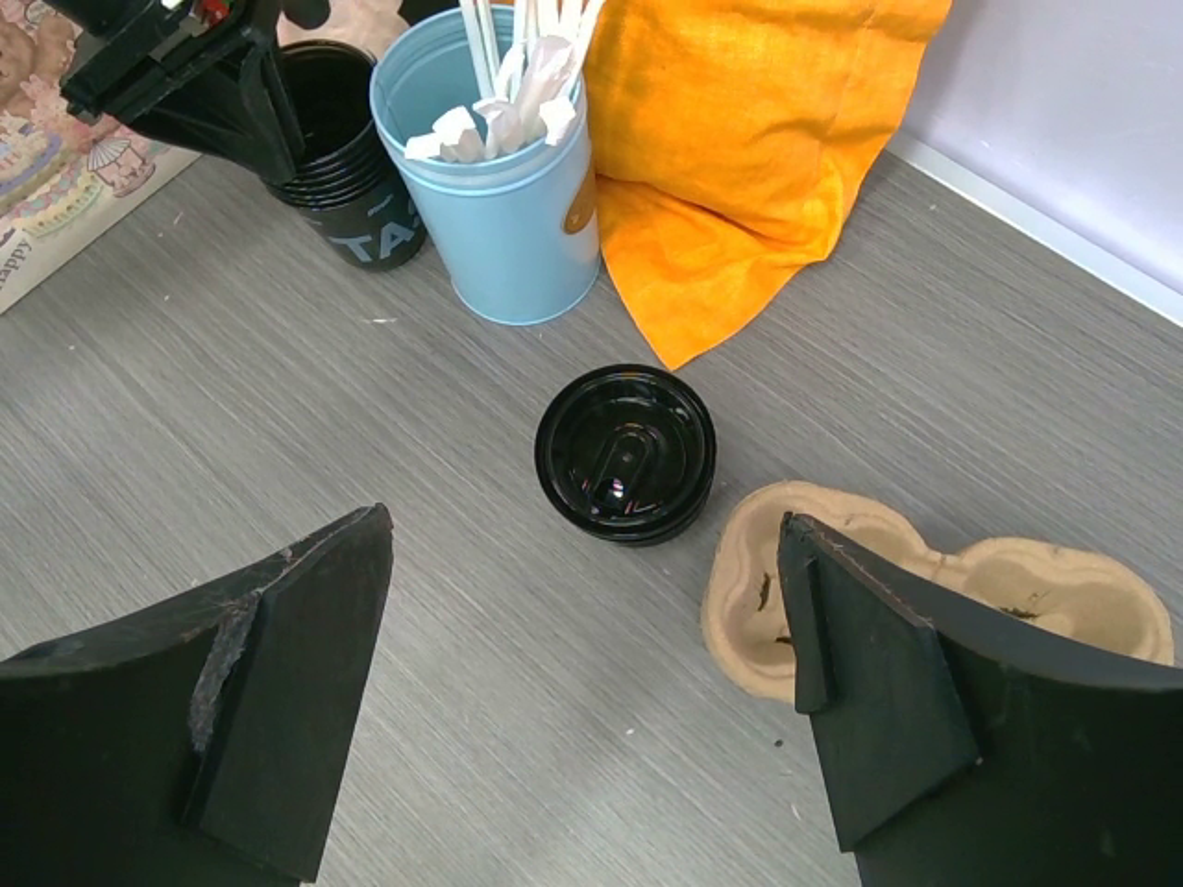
Relative to the photo, should the cardboard carrier be pushed down or up so it arrives at the blue cup? Answer: Up
When the cardboard carrier is moved to the blue cup, does it go right or left in the photo? Answer: Left
Going from the cardboard carrier at <740, 573> to the takeout coffee at <625, 453>, what are the camera-frame left/right, up/down and forward/back distances? In inches, please. Answer: 2.2 inches left, 2.3 inches up, 0.4 inches forward
